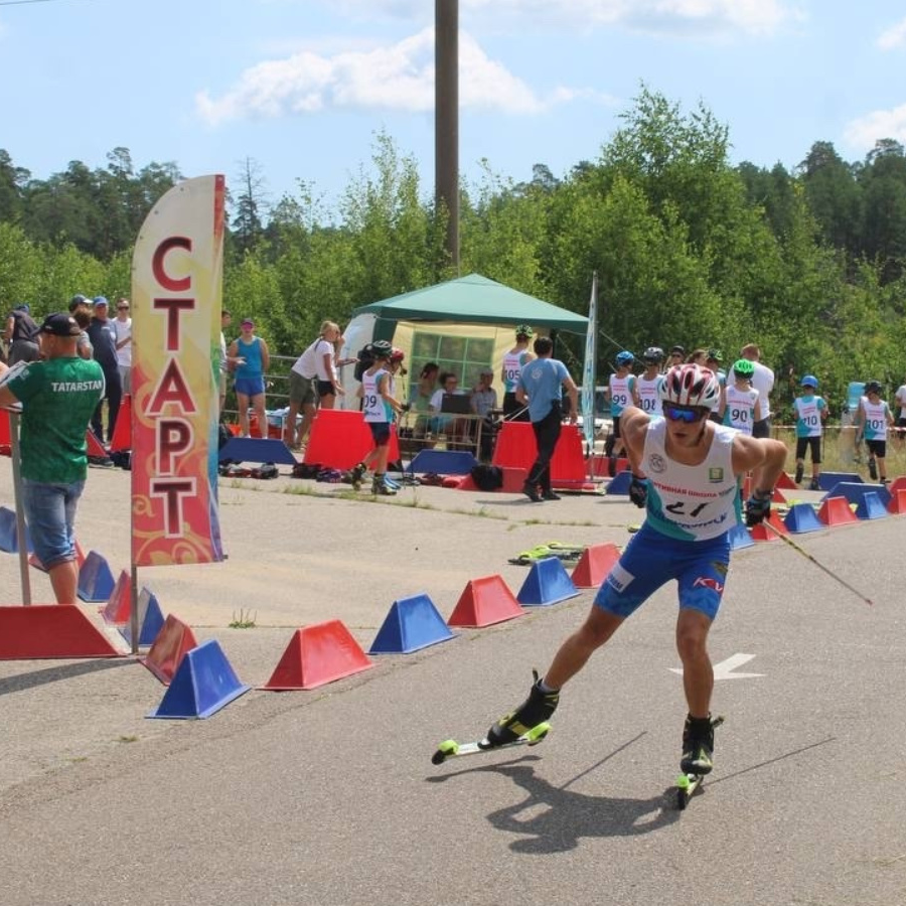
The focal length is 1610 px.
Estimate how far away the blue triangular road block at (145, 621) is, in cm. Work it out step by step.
Edges: (147, 588), (147, 645)
True size ≈ 37.3 cm
Apparent size = 645 - 588 = 57 px
Distance from the camera = focal length × true size / apparent size = 1610 × 37.3 / 57 = 1053.6 cm
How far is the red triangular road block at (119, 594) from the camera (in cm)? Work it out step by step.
Edges: (123, 569), (119, 625)
True size ≈ 39.4 cm
Apparent size = √((123 - 119)² + (625 - 569)²) = 56 px
Distance from the camera = focal length × true size / apparent size = 1610 × 39.4 / 56 = 1132.8 cm
